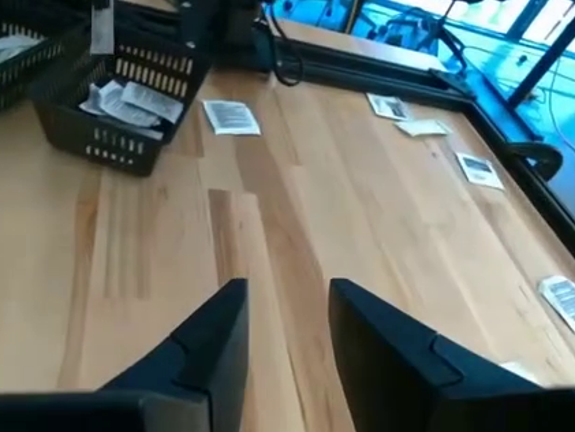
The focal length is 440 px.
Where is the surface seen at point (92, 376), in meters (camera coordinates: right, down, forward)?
(-0.112, 0.092, 0.245)

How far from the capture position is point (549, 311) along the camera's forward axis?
429mm

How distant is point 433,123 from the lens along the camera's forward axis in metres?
0.616

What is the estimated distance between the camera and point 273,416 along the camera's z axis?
0.879ft

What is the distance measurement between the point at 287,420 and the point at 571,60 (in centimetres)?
441.9

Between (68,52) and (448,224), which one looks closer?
(68,52)

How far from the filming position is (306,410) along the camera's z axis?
277 mm

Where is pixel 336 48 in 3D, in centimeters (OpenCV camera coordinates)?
(7.4, -25.7, 68.9)

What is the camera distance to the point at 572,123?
3.274 m

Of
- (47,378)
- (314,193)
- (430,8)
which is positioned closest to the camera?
(47,378)

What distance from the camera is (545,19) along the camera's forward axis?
11.241 feet

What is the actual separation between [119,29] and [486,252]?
424 mm

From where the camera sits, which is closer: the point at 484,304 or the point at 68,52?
the point at 68,52

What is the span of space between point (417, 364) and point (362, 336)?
0.017m

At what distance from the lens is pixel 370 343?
79 mm

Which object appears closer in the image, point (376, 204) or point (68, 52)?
point (68, 52)

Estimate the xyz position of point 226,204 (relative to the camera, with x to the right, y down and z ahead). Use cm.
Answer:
(-5.3, -1.0, 37.7)

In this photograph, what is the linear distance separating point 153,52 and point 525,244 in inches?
17.15

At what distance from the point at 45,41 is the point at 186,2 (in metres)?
0.200

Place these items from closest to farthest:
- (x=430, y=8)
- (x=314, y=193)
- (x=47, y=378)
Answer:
(x=47, y=378) → (x=314, y=193) → (x=430, y=8)

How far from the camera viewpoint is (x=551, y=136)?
307.3cm

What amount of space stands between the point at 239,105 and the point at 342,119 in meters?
0.132

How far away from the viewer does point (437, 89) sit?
0.667 m
